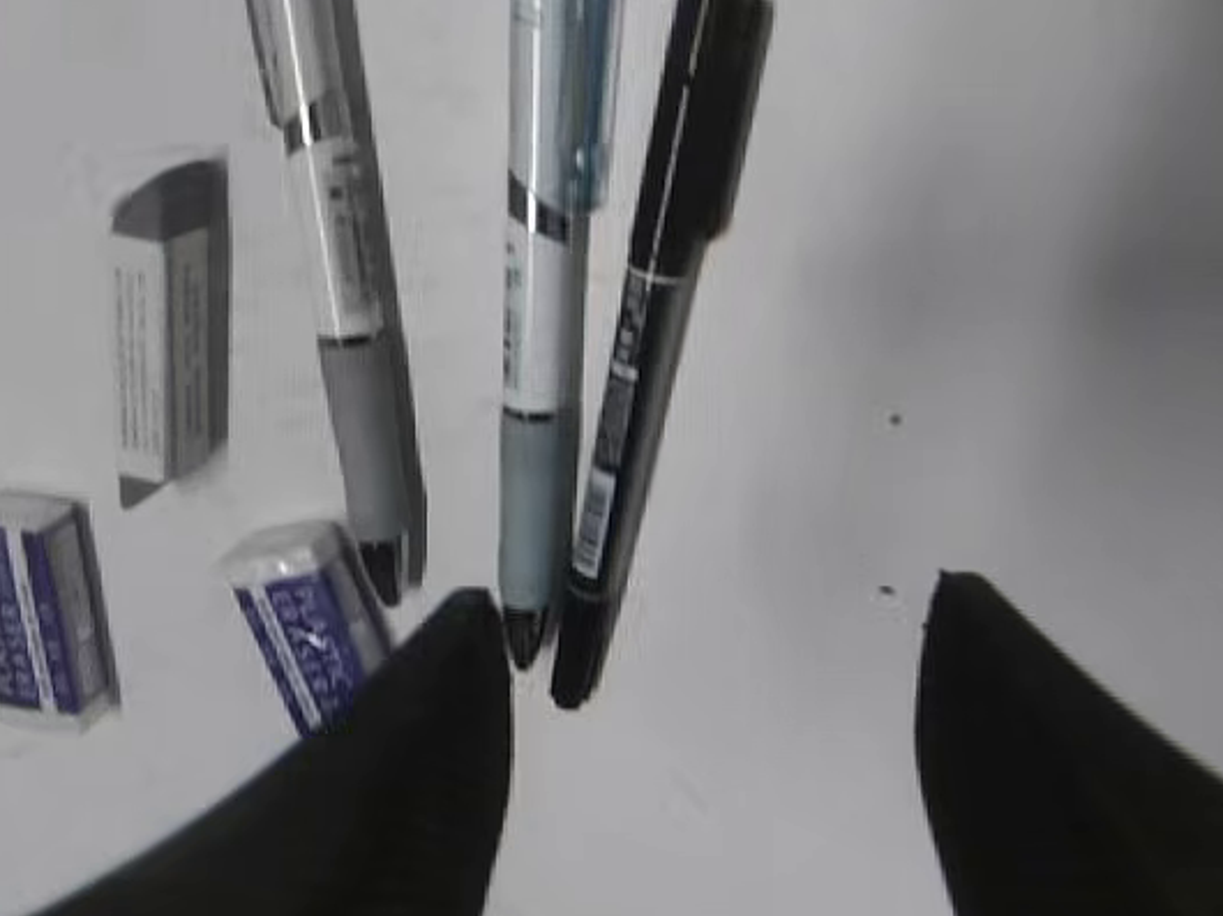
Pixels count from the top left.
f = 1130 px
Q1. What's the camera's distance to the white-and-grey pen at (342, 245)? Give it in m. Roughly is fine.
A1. 0.19 m

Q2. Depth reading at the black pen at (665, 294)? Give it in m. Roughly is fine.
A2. 0.19 m

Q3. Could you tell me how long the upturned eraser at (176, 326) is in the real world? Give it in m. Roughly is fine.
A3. 0.06 m

